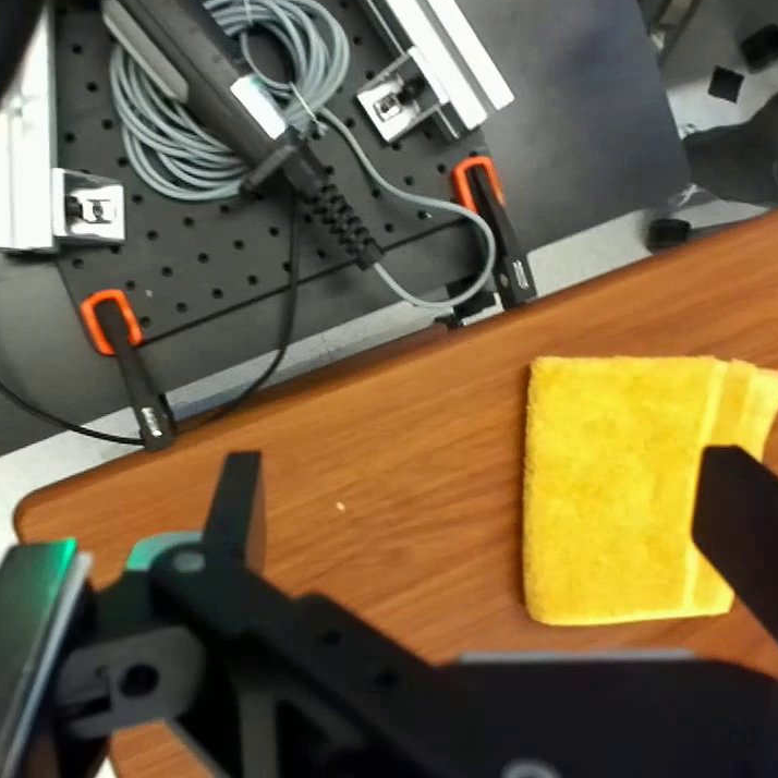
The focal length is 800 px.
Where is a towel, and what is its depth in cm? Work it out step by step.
Location: (629, 414)
Opposite edges: (654, 359), (654, 618)
Size in pixels = 618 − 359 = 259 px
Actual size ≈ 17.5 cm
Depth = focal length × actual size ÷ size in pixels = 800 × 17.5 ÷ 259 = 54.1 cm
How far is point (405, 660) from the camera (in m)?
0.087
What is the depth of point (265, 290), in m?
0.538
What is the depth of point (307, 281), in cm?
54.5
